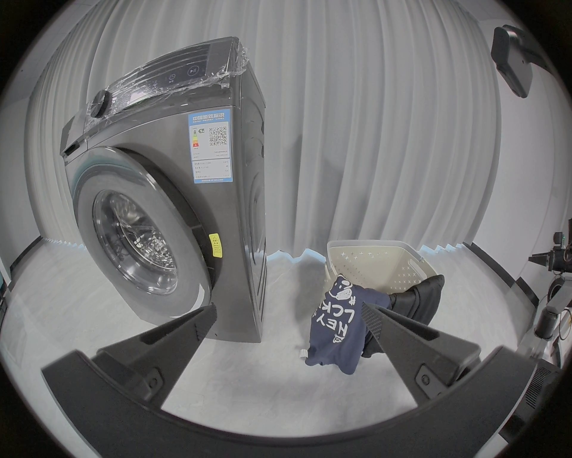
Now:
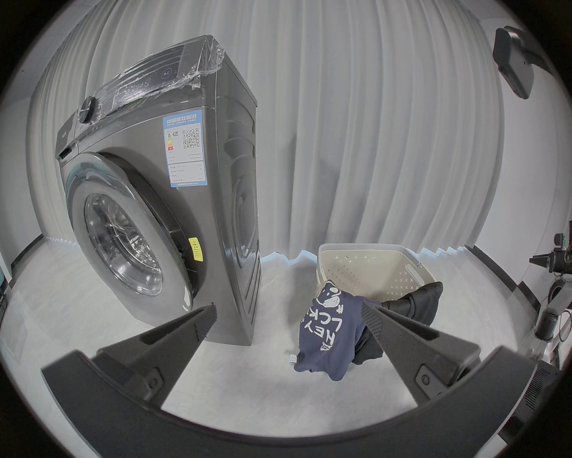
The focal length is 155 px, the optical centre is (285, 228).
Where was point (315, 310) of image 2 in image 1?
[327, 303]
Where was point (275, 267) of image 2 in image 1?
[280, 265]
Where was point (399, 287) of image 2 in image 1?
[402, 281]
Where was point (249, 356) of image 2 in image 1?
[259, 353]
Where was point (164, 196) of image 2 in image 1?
[186, 192]
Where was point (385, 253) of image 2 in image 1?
[389, 249]
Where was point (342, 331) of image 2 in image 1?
[354, 322]
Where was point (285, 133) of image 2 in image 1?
[291, 133]
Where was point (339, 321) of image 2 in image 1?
[351, 312]
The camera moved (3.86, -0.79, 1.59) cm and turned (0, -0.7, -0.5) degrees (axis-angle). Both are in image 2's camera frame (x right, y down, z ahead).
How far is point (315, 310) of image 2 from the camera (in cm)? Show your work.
In image 1: (327, 303)
Lens distortion: too large to triangulate
Depth ≈ 35.2 cm
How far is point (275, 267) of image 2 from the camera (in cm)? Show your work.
In image 1: (280, 265)
Lens distortion: small
Without the rotation = (280, 265) rotated by (0, 0.7, 0.5) degrees = (282, 265)
Disparity in x = 282 - 275 = 7 px, too small to triangulate
Depth ≈ 93.7 cm
